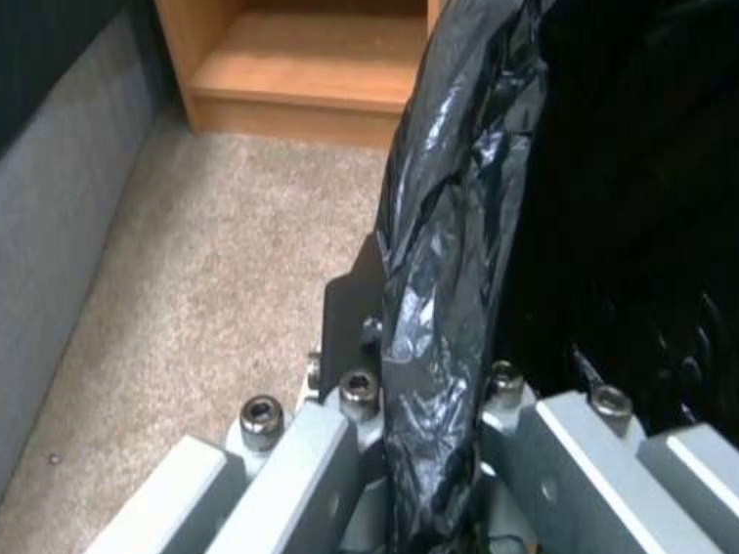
Relative to the camera, the crinkly black bag at (452, 240) sits at a depth of 10.1 centimetres.
The z-distance from the camera to the spot at (103, 370) is 50.9 centimetres.
The spot at (133, 155) and the crinkly black bag at (452, 240) sit about 70.5 centimetres from each other.
Along the depth axis, the spot at (133, 155) lies beyond the spot at (258, 537) by 62.0 centimetres.
The depth of the spot at (163, 7) minus the depth of the spot at (297, 476) comes out to 56.4 centimetres.
The distance from the camera to the spot at (276, 96) is 67.9 centimetres.
From the lens, the spot at (308, 213) is about 62.9 centimetres away.
